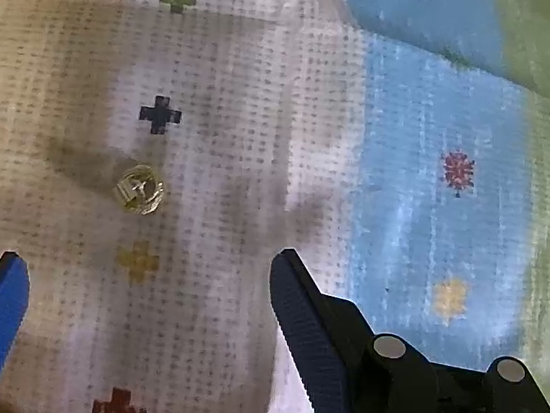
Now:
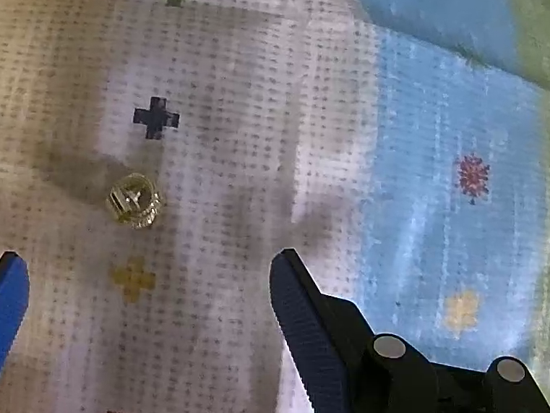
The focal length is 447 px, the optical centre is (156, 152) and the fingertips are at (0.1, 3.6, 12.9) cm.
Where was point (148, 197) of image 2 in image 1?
[153, 187]
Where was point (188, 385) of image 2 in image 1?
[189, 362]
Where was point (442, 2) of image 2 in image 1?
[430, 9]
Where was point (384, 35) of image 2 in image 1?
[370, 39]
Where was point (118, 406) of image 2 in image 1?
[123, 383]
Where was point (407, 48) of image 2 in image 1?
[393, 51]
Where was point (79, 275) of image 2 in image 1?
[88, 259]
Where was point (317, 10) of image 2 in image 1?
[309, 17]
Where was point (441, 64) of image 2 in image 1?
[426, 66]
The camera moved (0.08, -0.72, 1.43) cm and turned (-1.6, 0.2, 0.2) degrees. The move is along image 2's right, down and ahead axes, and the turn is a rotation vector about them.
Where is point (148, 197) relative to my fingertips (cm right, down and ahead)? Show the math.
Match in image 1: (153, 187)
Lens distortion: small
Corrected for the turn = (153, 187) rotated by (1.6, -0.2, -0.2) degrees = (152, 174)
Disparity in y = 174 − 197 = -23 px
Pixels from centre = 174 − 152 = 22 px
Depth = (focal length × move down − pixels from centre × move ahead) / disparity = (447 × (-0.72) − 22 × 1.43) / (-23) = (-321.84 − 31.46) / (-23) = -353.3 / (-23) = 15.4 cm
Right of the camera = (x − centre x) × depth / focal length = (148 − 156) × 15.4 / 447 = -0.3 cm
Down from the camera = (y − centre y) × depth / focal length = (197 − 152) × 15.4 / 447 = 1.6 cm
From the fingertips = (right, down, depth) − fingertips = (-0.3, 1.6, 15.4) − (0.1, 3.6, 12.9) = (-0.4, -2.0, 2.5) cm
Would the fingertips close on that exact spot? no
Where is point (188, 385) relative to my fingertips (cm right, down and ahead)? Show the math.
Match in image 1: (189, 362)
Lens distortion: too large to triangulate
Estimated depth ≈ 13.6 cm
Right of the camera ≈ 1.1 cm
Down from the camera ≈ 7.9 cm
From the fingertips = (right, down, depth) − fingertips = (1.1, 7.9, 13.6) − (0.1, 3.6, 12.9) = (1.0, 4.3, 0.7) cm
Would the fingertips close on that exact spot? no
